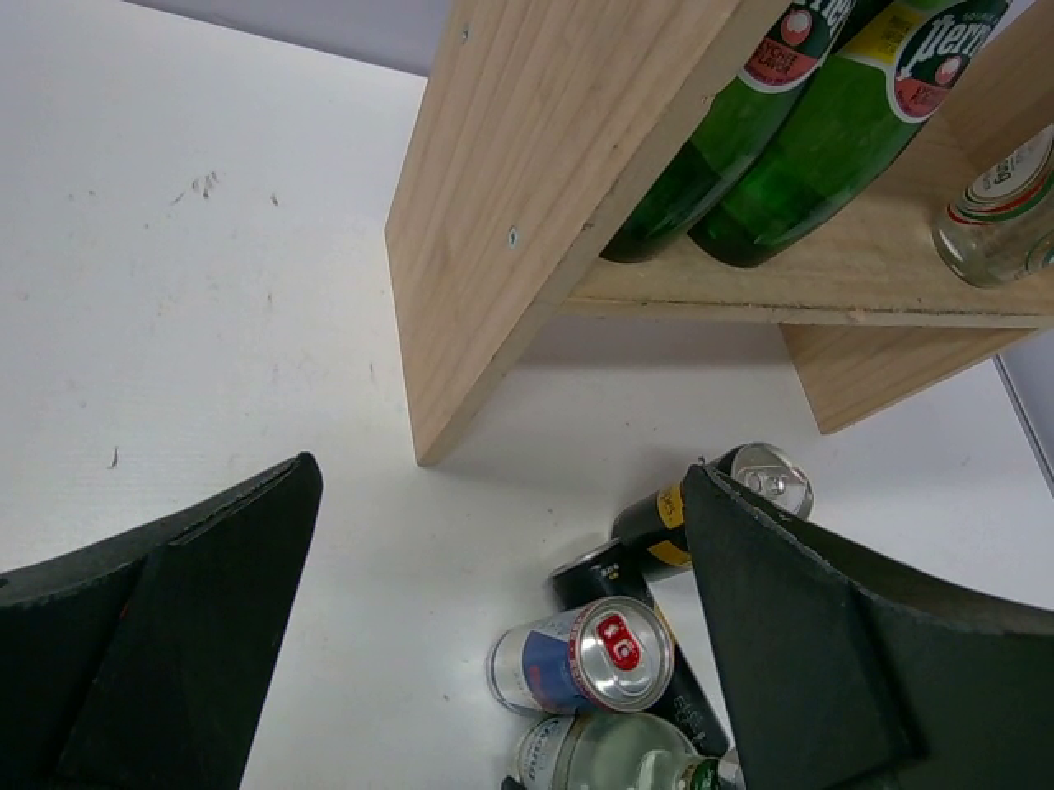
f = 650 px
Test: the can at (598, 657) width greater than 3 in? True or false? false
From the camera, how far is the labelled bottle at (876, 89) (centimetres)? The camera is 23.2 cm from the labelled bottle at (876, 89).
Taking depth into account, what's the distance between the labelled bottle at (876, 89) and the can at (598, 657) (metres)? Somewhere around 0.261 m.
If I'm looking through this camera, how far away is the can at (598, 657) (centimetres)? Around 30.0 cm.
